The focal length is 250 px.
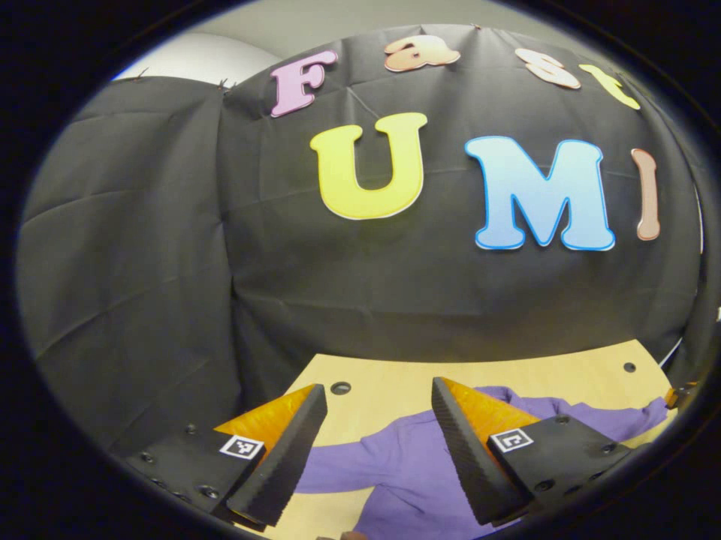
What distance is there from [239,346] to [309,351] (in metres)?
0.39

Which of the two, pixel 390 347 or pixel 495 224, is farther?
pixel 390 347

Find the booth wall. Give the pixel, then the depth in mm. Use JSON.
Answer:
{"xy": [417, 285], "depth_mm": 636}

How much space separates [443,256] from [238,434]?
60.6 cm

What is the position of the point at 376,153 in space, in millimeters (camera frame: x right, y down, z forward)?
(44, -393, 634)

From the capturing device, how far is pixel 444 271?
60.3 centimetres

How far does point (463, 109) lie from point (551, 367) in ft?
2.92

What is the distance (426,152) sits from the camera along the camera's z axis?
0.57m

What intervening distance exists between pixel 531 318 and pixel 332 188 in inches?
28.37

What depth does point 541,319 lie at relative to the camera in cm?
51.2

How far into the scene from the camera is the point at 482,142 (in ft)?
1.64

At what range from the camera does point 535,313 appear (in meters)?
0.52

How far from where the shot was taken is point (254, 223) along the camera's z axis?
2.708ft

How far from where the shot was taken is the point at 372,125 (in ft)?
2.04

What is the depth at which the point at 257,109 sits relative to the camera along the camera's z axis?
0.76m

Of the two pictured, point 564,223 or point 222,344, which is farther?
point 222,344

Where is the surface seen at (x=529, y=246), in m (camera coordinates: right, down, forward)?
(0.428, -0.072, 0.498)

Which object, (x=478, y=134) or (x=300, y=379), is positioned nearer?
(x=478, y=134)

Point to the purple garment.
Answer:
(410, 472)
